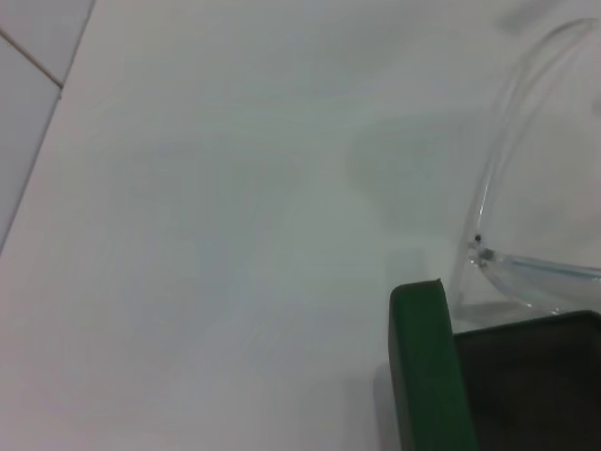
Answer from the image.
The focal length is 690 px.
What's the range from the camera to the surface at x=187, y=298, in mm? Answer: Around 340 millimeters
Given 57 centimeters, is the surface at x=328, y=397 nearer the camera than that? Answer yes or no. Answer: Yes
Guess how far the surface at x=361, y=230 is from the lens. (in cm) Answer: Around 32.0 centimeters
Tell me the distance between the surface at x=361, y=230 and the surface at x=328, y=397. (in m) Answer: Around 0.078 meters
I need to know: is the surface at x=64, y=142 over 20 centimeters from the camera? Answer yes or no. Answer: Yes
